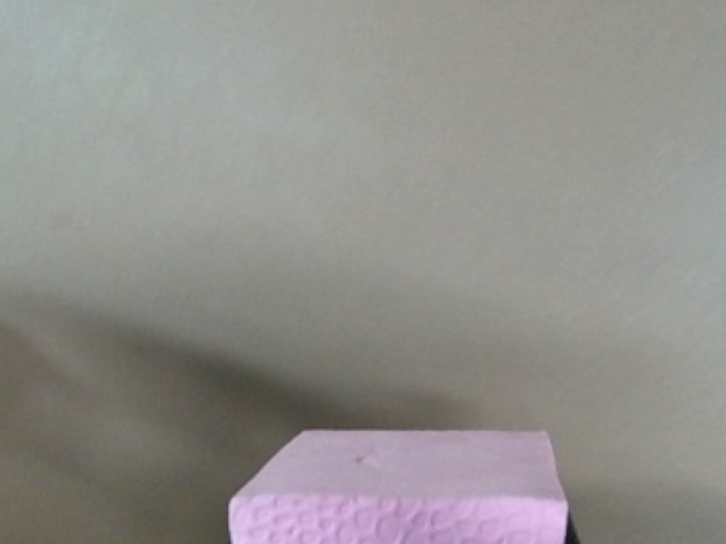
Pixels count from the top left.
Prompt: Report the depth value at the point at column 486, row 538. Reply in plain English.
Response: The depth is 12.5 cm.

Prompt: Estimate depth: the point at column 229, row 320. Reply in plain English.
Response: Roughly 29.1 cm from the viewpoint.

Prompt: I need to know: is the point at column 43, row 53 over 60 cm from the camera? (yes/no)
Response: no

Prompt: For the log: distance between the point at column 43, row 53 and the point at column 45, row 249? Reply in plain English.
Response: Roughly 7.8 cm in a straight line.

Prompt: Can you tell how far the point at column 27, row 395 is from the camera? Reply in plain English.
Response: Maybe 31.8 cm.

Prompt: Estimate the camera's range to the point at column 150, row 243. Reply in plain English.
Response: About 30.4 cm from the camera.

